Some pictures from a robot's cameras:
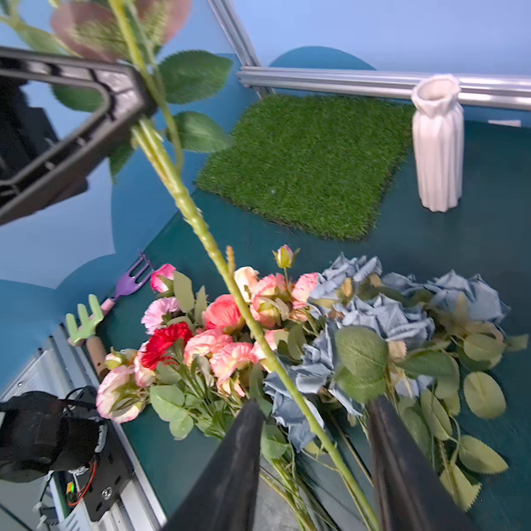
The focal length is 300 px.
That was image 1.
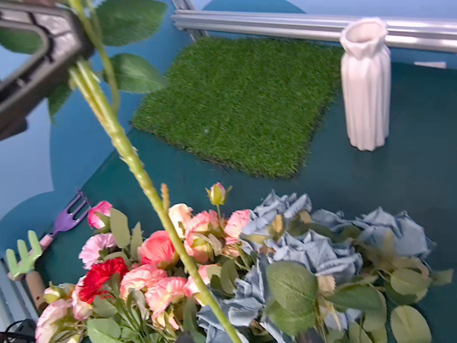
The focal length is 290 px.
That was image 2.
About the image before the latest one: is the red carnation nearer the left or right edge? Left
